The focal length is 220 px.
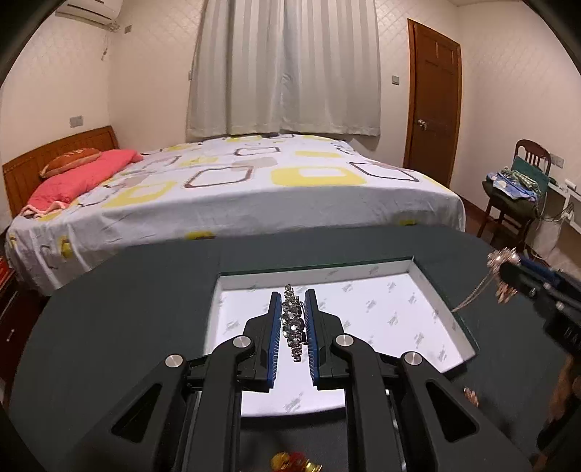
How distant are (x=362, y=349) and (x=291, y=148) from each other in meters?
1.163

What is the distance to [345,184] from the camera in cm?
54.9

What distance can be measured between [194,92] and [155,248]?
5.290ft

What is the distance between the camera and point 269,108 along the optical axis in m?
1.526

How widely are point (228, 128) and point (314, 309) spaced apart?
1.859 meters

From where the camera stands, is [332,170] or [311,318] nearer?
[311,318]

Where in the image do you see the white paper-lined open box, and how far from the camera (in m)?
[418,312], 0.287 m

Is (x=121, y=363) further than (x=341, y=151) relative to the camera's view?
No

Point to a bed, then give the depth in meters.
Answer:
(236, 182), 0.602 meters

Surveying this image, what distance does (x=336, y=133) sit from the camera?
5.712 feet

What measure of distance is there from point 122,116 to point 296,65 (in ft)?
5.357

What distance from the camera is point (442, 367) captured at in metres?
0.204

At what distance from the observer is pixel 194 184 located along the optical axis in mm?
613

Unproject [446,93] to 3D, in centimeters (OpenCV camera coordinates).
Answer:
(162.8, -159.3, 154.0)

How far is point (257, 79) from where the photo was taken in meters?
1.394

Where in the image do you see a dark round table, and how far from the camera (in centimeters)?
(127, 309), 29.2 centimeters

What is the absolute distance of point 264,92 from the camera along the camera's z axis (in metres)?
1.463

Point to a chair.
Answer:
(515, 196)

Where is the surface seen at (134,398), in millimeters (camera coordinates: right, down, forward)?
(-49, 47, 42)

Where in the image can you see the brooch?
[503, 260]

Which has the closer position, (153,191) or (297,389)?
(297,389)

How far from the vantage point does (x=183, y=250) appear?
0.460 m
